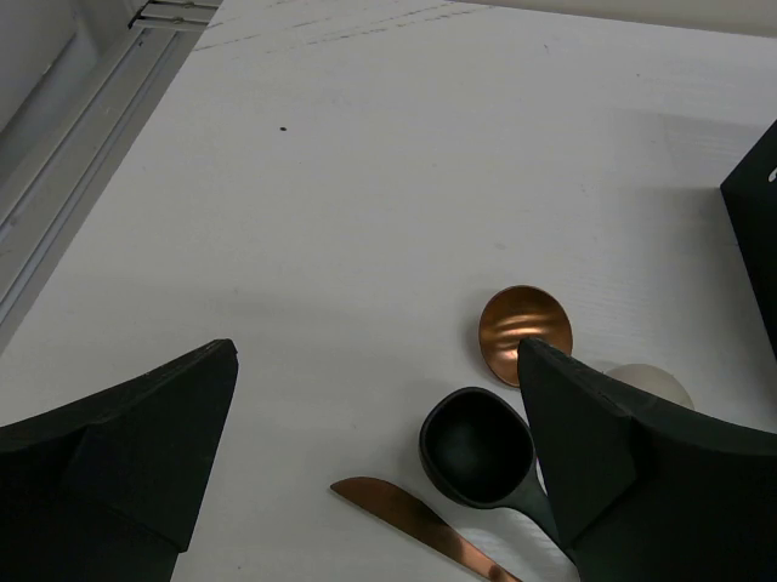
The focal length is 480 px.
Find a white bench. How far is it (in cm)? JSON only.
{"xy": [366, 182], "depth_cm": 30.9}
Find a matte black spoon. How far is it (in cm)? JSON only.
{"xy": [476, 445], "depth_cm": 20.5}
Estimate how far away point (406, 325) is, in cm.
25.2
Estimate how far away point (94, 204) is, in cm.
29.4
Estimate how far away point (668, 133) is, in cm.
35.5
